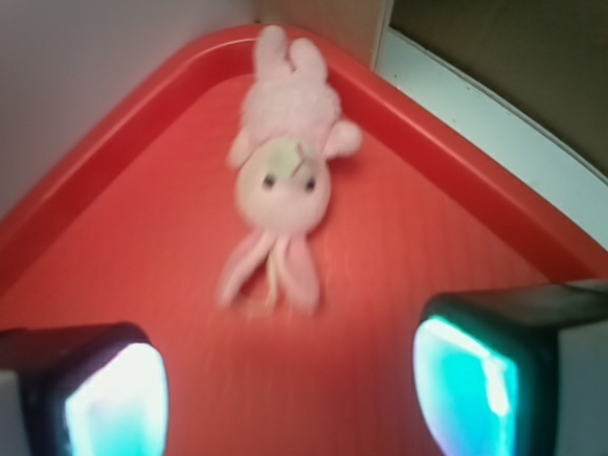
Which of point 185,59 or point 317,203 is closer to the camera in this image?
point 317,203

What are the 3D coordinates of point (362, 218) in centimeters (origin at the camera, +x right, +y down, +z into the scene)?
(2.6, -0.4, 15.2)

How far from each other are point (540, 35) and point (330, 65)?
8.6cm

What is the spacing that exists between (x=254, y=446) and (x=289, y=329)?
0.046 metres

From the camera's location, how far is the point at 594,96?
5.13 inches

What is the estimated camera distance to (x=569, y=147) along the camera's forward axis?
15.3 cm

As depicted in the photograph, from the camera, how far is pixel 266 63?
0.146 meters

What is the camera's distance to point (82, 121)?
0.517ft

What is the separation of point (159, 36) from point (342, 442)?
0.650 feet

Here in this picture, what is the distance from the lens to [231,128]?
0.168 m

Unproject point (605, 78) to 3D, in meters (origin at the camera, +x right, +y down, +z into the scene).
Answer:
(0.117, -0.057, 0.122)

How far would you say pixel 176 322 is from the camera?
0.471 ft

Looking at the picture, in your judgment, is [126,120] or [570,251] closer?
[570,251]

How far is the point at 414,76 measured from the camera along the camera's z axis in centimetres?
16.4

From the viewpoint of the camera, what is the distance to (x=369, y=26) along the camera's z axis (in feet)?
0.455

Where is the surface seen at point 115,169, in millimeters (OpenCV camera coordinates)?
(-93, -29, 165)

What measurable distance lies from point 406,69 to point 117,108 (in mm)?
143

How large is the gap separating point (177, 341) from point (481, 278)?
0.129 meters

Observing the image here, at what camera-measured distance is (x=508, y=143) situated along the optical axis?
0.507 ft

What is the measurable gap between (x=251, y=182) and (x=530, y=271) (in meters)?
0.120
